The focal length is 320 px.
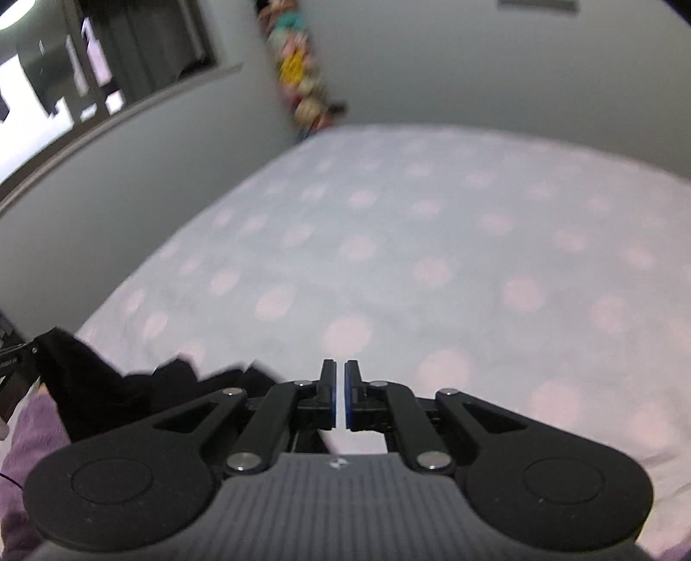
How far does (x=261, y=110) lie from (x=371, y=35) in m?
0.778

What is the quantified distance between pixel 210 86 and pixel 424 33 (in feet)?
3.774

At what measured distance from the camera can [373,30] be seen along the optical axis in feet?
4.408

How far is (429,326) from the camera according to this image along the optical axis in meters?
0.457

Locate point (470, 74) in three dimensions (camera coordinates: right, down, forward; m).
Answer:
(0.605, -1.096, 1.283)

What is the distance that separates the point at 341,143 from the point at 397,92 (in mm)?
852

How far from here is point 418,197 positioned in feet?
2.294

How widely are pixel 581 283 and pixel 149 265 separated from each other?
1026mm

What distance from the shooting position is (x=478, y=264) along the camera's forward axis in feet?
1.694

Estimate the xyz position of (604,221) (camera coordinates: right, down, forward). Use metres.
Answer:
(0.533, -0.146, 0.513)

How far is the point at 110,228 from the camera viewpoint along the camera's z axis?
119.6 cm

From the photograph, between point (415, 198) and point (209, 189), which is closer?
point (415, 198)

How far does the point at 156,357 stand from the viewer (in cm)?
53.7

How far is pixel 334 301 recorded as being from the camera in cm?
53.3

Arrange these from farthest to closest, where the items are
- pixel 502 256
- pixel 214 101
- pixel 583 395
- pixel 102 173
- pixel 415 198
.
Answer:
1. pixel 214 101
2. pixel 102 173
3. pixel 415 198
4. pixel 502 256
5. pixel 583 395

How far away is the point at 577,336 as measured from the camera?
0.376 meters

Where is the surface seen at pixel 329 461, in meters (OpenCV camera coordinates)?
(-0.004, 0.033, 0.057)

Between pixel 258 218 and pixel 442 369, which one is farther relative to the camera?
pixel 258 218

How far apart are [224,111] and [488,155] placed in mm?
1411

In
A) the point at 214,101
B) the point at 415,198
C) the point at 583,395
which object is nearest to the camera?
the point at 583,395

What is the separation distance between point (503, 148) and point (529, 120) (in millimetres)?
791

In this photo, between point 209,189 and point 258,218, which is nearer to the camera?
point 258,218

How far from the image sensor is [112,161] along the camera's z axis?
1.115 meters
